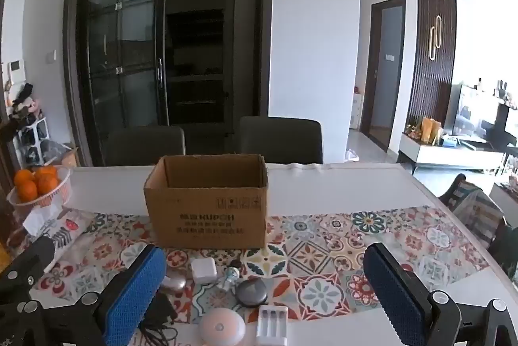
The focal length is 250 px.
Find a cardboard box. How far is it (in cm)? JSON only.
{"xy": [201, 201], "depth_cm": 42.5}
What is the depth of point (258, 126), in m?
1.002
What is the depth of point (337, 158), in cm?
183.1
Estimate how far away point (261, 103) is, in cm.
156.8
